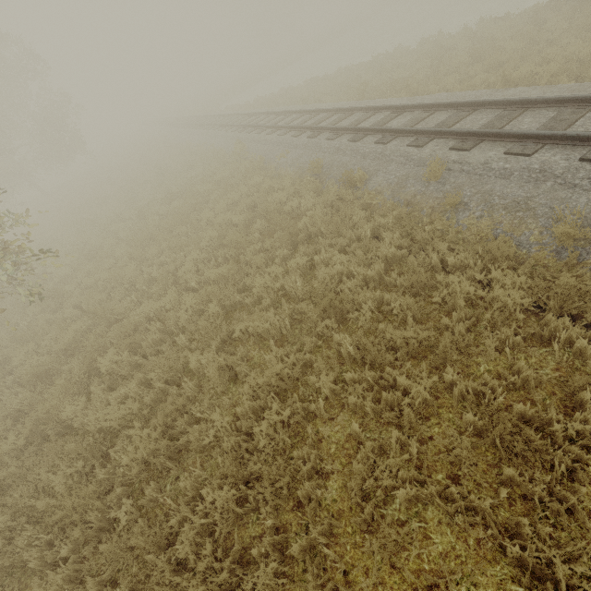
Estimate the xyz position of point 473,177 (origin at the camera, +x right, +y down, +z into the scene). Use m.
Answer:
(3.57, -2.36, 5.93)

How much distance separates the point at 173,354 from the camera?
18.9 ft

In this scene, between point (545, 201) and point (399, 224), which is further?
point (399, 224)

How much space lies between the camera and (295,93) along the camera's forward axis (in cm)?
2119

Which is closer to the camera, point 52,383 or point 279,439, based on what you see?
point 279,439

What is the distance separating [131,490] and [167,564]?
1464 mm

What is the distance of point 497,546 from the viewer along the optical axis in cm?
246

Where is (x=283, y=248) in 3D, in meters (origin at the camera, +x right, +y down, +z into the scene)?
(-0.28, -1.13, 7.18)

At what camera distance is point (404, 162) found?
736 centimetres

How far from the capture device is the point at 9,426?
586 centimetres

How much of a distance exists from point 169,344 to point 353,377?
409 cm

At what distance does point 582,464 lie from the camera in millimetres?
2896

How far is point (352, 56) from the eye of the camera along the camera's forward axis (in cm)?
2922

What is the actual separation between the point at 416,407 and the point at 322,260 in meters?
3.51

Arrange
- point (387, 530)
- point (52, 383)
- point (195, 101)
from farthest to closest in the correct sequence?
point (195, 101), point (52, 383), point (387, 530)

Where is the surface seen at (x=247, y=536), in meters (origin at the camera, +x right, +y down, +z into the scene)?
(-0.57, 2.83, 3.46)

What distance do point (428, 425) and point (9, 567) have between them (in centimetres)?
614

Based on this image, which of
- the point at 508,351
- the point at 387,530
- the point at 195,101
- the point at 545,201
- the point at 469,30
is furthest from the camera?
the point at 195,101

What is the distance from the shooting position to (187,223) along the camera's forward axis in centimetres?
1048

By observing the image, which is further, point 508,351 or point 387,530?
point 508,351

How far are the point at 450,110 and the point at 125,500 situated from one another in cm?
1128

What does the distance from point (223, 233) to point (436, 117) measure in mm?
6895

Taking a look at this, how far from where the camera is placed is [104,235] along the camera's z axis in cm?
1284
